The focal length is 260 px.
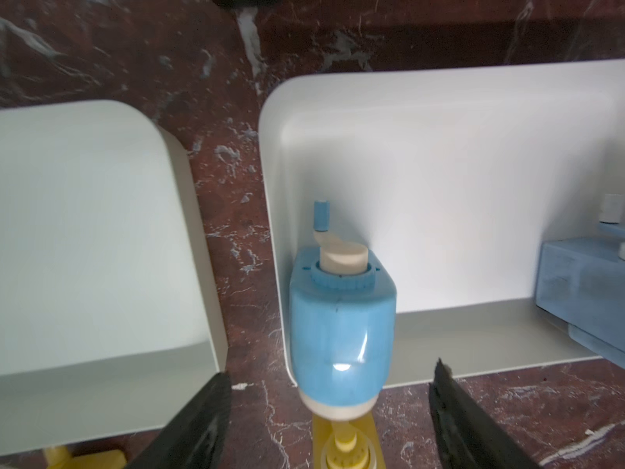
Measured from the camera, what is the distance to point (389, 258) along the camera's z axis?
0.659 feet

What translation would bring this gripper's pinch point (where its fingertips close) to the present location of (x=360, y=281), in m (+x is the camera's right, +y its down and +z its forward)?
(0.017, -0.029, 0.033)

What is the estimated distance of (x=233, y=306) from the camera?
0.208 m

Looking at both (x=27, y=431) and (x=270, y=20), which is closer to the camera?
(x=270, y=20)

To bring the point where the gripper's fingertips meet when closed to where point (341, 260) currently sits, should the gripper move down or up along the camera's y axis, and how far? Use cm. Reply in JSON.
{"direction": "up", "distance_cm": 3.8}

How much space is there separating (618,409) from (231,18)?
18.47 inches

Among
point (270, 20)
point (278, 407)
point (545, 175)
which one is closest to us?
point (270, 20)

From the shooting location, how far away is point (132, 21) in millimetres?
167

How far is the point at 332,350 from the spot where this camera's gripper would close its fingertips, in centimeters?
2.7

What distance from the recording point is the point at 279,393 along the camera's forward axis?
0.743 feet

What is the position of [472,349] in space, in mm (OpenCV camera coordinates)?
(123, 83, 193)

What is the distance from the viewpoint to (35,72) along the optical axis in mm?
172

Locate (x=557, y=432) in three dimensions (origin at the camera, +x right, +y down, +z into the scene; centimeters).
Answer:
(24.7, 18.7, 24.7)

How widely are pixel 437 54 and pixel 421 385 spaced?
0.250 metres

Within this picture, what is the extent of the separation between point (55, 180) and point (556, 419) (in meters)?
0.461

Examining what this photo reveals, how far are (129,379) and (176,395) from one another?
0.044 meters

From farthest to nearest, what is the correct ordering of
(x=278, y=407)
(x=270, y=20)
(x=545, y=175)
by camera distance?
1. (x=278, y=407)
2. (x=545, y=175)
3. (x=270, y=20)

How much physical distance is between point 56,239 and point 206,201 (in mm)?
104

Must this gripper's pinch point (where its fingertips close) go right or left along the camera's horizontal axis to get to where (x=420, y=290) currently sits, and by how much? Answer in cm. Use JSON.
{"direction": "right", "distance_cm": 8.2}

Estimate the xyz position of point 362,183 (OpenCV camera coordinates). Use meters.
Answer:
(0.037, -0.034, 0.187)

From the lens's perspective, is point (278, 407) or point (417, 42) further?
point (278, 407)

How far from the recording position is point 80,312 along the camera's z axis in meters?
0.204

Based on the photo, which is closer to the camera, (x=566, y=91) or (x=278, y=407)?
(x=566, y=91)

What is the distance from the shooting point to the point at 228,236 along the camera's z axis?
196 mm

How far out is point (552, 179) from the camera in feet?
0.624

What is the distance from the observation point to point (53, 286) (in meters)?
0.199

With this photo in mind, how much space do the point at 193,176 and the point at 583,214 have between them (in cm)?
30.1
